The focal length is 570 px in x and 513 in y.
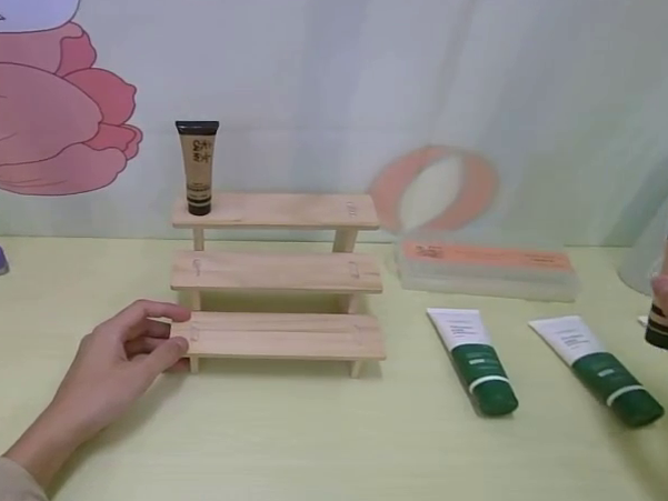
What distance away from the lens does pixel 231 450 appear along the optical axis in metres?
0.486

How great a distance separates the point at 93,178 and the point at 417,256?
386mm

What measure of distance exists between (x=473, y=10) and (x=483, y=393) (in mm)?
375

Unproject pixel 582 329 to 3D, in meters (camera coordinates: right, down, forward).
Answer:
(0.241, 0.087, 0.651)

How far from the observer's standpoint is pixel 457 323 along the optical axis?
0.629m

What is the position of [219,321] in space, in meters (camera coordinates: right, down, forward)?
(-0.110, 0.077, 0.553)

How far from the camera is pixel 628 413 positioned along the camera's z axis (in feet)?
1.905

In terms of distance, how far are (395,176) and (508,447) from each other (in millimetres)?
312

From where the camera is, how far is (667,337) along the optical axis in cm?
47.8

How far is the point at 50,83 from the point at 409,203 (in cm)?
41.9

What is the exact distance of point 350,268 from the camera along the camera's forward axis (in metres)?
0.577

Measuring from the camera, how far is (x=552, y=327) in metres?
0.652

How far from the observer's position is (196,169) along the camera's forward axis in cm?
51.9

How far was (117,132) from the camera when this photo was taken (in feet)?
1.850

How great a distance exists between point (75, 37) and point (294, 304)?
37.9 cm

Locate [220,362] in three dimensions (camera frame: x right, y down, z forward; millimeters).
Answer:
(-109, 121, 552)

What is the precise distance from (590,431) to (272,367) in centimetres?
28.1

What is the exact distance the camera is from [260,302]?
646 millimetres
